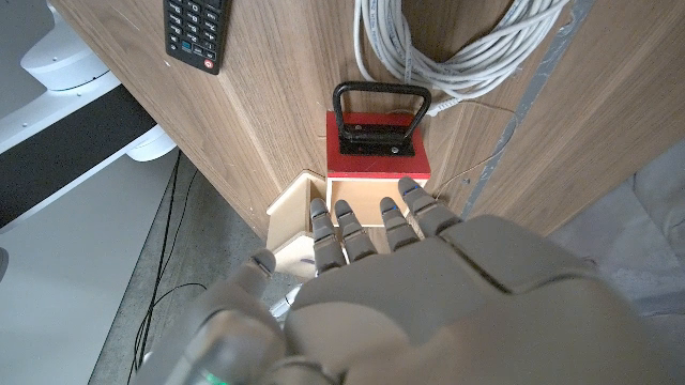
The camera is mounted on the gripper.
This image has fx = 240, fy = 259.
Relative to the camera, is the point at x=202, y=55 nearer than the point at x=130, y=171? Yes
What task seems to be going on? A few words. Reaching for a small drawer
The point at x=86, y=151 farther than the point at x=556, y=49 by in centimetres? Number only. 21.3
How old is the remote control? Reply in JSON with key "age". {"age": "can't tell from the photo"}
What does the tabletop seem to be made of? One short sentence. It seems to be made of wood or a wood-look laminate.
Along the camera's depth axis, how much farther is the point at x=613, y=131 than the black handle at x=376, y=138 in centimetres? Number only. 6.4
